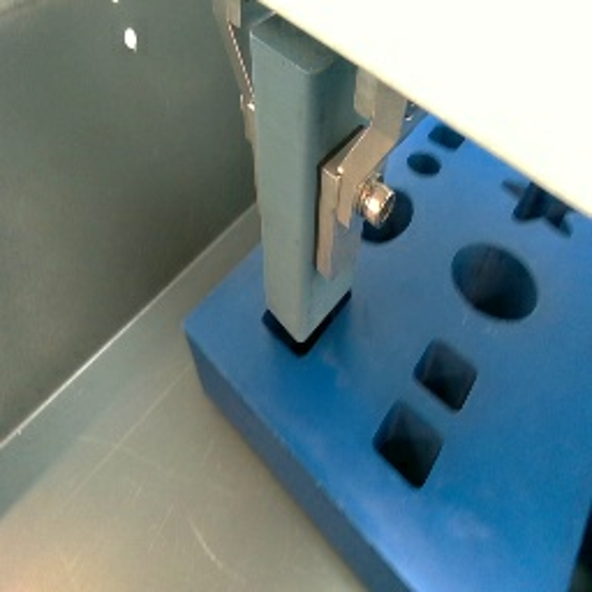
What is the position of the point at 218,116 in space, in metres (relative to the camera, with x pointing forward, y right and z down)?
(0.268, -0.053, -0.100)

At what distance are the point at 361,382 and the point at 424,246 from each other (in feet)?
0.258

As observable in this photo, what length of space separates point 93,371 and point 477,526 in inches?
8.70

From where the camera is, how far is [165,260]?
0.260 metres

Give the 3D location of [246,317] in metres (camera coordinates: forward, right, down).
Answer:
(0.185, -0.022, 0.008)

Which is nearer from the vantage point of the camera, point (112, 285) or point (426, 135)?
point (112, 285)

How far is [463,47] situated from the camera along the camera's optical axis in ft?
0.203

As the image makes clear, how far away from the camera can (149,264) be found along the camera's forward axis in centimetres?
25.2

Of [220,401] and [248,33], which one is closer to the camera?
[248,33]

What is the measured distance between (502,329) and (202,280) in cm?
19.3

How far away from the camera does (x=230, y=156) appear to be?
282mm

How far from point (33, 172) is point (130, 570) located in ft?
0.540

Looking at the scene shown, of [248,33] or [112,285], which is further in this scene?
[112,285]

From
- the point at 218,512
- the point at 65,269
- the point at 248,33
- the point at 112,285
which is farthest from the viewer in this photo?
the point at 112,285

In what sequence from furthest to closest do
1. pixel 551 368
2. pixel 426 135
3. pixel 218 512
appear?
pixel 426 135 → pixel 218 512 → pixel 551 368

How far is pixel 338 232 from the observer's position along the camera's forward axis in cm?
13.0

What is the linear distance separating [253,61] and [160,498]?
0.167m

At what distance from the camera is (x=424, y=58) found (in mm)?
67

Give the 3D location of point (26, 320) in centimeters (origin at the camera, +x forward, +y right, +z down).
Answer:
(20.6, -15.1, 1.1)

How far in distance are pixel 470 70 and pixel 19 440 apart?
0.257 m

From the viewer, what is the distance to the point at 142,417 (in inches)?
8.41

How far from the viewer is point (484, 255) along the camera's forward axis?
207mm

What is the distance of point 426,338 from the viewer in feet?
0.568
